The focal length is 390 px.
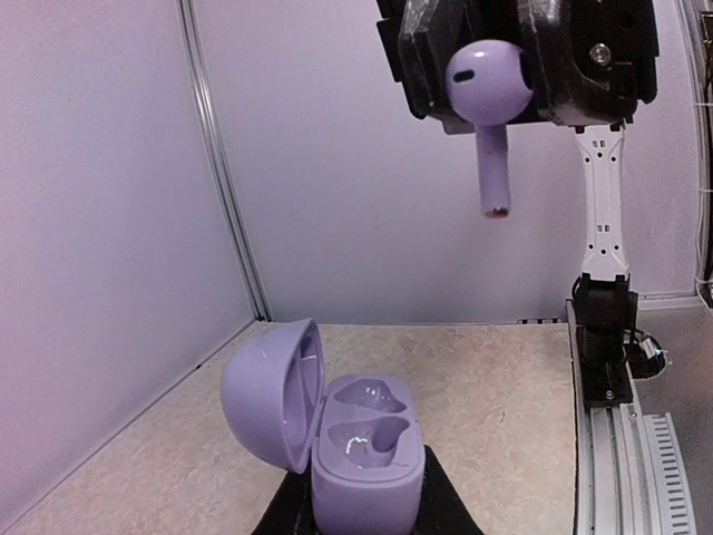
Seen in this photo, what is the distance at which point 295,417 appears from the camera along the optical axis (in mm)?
69

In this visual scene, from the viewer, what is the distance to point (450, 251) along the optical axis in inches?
29.85

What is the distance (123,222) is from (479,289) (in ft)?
2.34

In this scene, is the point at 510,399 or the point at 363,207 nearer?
the point at 510,399

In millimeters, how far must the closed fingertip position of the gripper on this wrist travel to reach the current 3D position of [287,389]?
40

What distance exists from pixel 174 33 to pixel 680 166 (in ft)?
3.61

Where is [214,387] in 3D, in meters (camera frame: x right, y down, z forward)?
(-0.269, 0.223, 0.684)

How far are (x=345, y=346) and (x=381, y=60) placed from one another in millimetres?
548

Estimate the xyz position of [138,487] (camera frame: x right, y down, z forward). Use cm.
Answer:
(-31.6, 31.6, 44.5)

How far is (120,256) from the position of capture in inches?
25.81

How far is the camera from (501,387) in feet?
1.72

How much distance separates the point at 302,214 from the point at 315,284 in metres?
0.17

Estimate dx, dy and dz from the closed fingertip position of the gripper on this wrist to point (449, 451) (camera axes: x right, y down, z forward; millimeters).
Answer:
(110, 172, 341)

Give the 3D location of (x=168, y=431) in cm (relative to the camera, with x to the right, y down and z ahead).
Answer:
(-31.8, 27.4, 57.1)

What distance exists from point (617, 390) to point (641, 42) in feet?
1.58

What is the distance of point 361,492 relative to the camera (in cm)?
5.9

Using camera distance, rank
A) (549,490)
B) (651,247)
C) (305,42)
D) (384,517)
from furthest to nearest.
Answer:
(305,42)
(651,247)
(549,490)
(384,517)

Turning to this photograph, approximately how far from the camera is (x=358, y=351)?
713mm

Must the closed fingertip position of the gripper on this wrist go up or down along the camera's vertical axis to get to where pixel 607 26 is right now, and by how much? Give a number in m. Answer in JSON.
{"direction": "up", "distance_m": 0.126}

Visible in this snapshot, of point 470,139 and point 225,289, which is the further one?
point 225,289

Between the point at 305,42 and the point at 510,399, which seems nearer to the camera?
the point at 510,399

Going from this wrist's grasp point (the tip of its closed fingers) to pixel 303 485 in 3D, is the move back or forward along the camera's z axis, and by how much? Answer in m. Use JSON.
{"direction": "back", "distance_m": 0.028}

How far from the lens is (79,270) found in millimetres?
574

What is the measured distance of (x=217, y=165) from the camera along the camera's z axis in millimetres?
884

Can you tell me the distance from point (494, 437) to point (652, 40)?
1.495 feet

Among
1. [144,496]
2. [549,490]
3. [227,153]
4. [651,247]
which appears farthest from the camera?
[227,153]

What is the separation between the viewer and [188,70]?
31.60 inches
